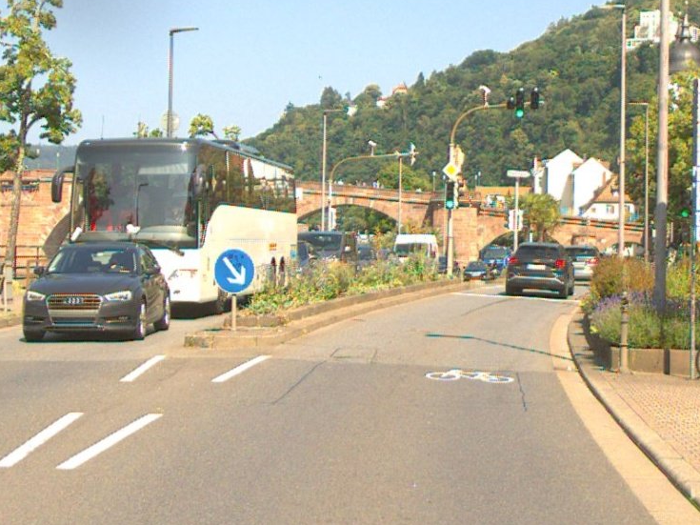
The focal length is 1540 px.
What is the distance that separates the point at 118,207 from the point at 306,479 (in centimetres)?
2133

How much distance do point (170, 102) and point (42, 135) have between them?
7.72 m

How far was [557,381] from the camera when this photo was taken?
16.9 m

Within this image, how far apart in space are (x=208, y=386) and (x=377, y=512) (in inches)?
279

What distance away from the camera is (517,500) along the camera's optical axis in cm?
912

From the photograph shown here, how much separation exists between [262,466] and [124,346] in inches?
436

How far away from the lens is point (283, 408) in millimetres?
13759

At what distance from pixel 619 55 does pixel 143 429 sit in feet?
90.3

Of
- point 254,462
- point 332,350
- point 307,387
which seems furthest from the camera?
point 332,350

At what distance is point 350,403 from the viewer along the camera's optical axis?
14.4 meters

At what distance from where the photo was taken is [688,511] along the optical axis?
8.80 meters

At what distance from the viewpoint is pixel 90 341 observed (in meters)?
22.2

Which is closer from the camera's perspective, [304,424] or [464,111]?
[304,424]

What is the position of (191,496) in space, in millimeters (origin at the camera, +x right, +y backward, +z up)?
(-942, -9208, -1332)

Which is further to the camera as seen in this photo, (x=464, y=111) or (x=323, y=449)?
(x=464, y=111)

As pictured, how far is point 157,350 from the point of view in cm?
1986

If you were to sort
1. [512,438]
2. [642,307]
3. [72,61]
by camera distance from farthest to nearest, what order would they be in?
1. [72,61]
2. [642,307]
3. [512,438]

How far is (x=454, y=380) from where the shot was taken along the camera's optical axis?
16.7 metres

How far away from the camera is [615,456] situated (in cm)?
1109

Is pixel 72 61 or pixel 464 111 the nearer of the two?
pixel 72 61

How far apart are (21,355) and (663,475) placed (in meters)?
11.3

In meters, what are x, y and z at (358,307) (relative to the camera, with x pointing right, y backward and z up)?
(0.17, -29.73, -0.82)

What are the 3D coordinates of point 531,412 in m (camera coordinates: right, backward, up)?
(1.63, -13.81, -1.28)
